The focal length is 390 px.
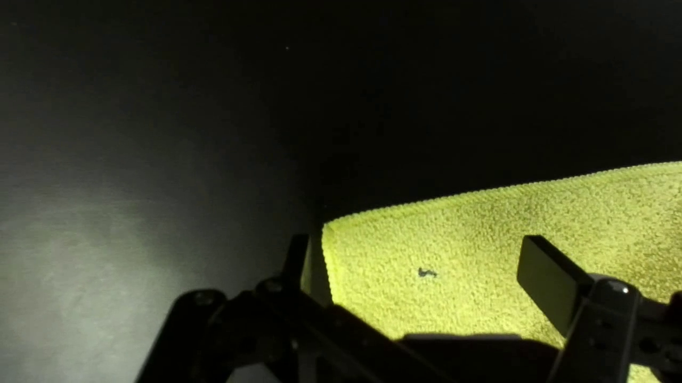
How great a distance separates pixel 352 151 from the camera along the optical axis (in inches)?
6.79

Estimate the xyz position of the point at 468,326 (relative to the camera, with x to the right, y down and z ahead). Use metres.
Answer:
(0.061, 0.065, 0.191)

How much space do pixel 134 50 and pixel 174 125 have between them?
3.1 cm

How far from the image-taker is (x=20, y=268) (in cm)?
16.7

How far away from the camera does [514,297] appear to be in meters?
0.191

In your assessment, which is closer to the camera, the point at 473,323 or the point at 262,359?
the point at 262,359

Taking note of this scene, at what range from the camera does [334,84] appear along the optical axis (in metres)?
0.165

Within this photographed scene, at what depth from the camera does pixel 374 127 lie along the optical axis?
17.1cm

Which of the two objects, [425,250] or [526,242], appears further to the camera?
[425,250]

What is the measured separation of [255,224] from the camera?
175 millimetres

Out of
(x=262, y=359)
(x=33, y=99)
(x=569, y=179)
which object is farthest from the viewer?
(x=569, y=179)

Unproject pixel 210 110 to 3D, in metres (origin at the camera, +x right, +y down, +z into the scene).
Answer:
(-0.055, -0.034, 0.162)

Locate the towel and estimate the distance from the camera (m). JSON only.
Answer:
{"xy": [452, 255], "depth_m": 0.185}

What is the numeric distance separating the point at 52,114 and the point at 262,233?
9.5 cm

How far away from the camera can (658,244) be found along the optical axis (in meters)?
0.193

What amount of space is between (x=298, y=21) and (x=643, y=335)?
6.23 inches

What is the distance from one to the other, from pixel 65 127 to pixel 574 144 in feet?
0.723

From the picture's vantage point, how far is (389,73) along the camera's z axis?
0.546ft
